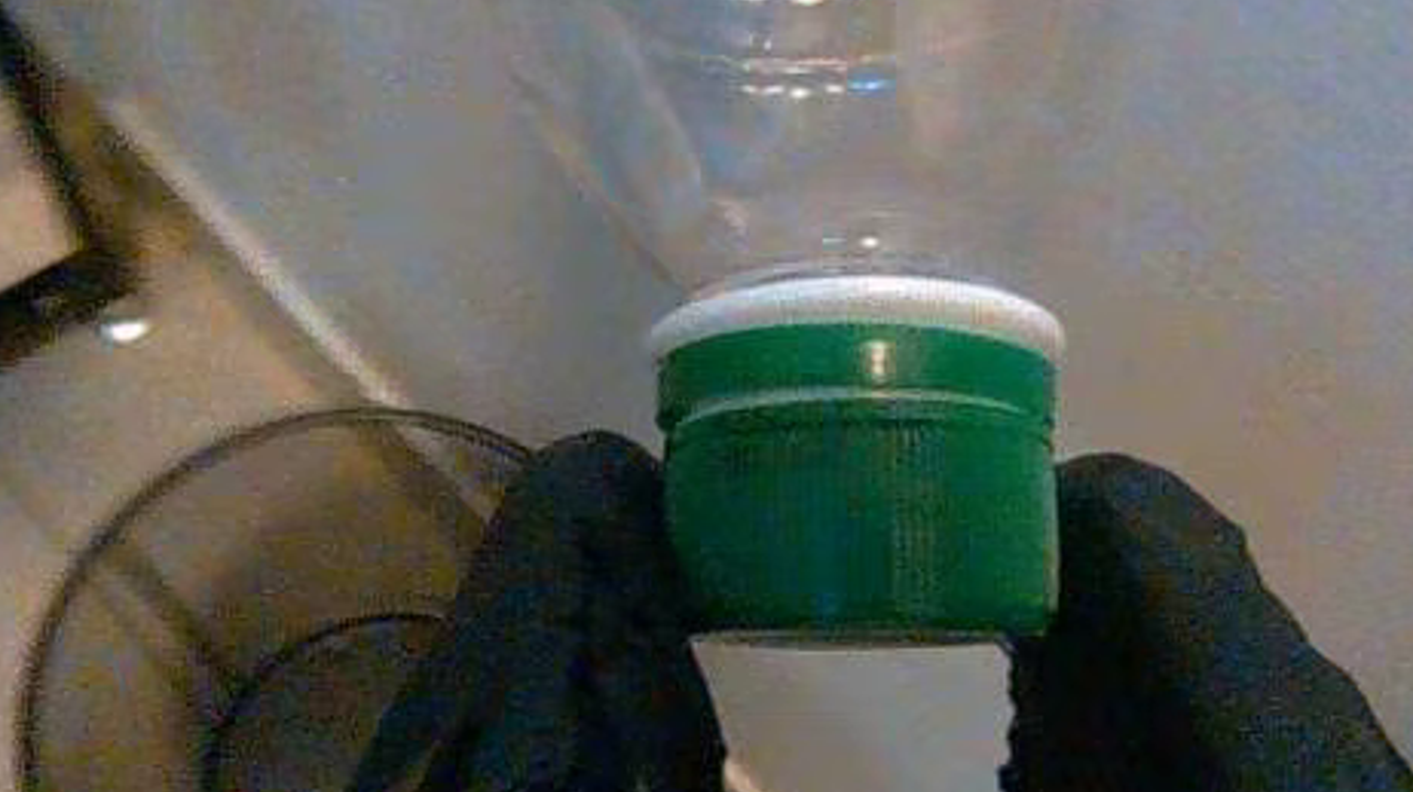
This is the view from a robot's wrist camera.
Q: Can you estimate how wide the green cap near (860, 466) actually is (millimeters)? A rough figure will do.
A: 25 mm.
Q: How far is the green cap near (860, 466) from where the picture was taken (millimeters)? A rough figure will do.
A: 76 mm.
